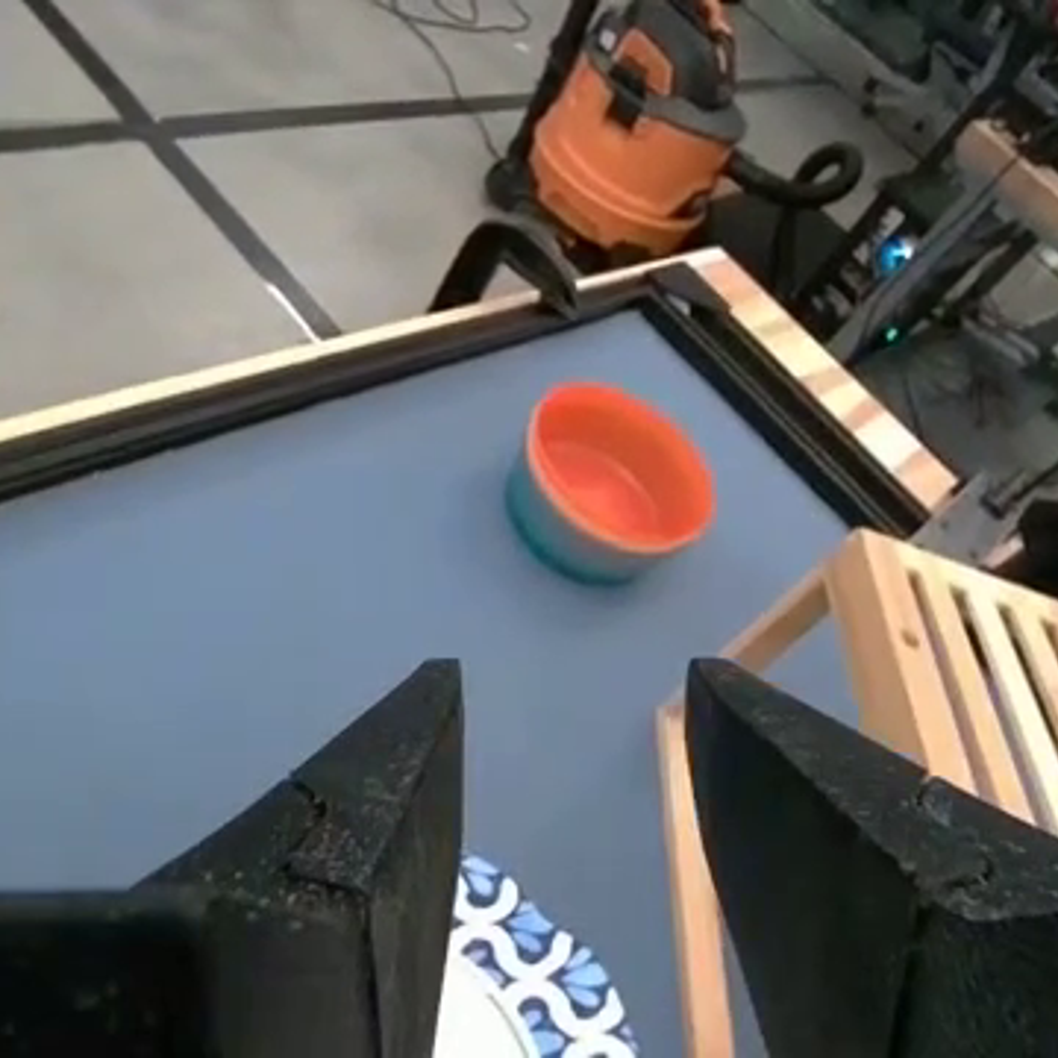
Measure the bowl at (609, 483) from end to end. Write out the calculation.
Real size ≈ 11.6 cm
Edge pixels: (533, 417), (671, 554)
Apparent size = √((671 - 533)² + (554 - 417)²) = 194 px
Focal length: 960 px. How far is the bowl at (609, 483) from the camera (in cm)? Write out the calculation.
Distance from the camera = focal length · real size / apparent size = 960 · 11.6 / 194 = 57.4 cm
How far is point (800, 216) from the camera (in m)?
2.888
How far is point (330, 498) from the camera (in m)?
0.527
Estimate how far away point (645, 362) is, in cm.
74.7
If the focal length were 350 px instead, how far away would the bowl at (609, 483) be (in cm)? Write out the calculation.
Distance from the camera = focal length · real size / apparent size = 350 · 11.6 / 194 = 20.9 cm
